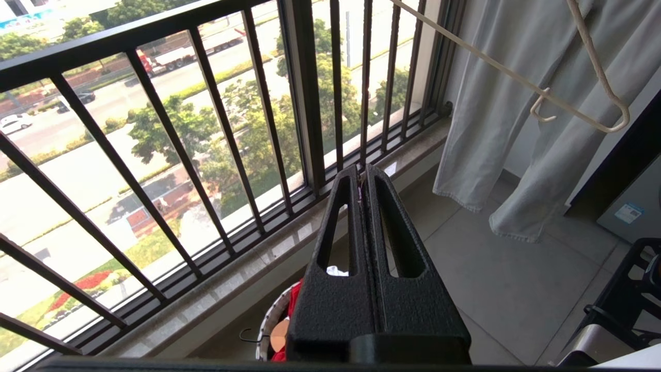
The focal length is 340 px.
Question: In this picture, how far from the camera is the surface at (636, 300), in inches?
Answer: Roughly 18.0 inches.

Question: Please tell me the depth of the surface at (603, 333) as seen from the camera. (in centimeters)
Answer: I'd estimate 42.7 centimeters.

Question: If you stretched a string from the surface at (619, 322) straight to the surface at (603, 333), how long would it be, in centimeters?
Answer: Just about 3.5 centimeters.

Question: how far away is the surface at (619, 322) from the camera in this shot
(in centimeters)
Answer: 44.0 centimeters, roughly.

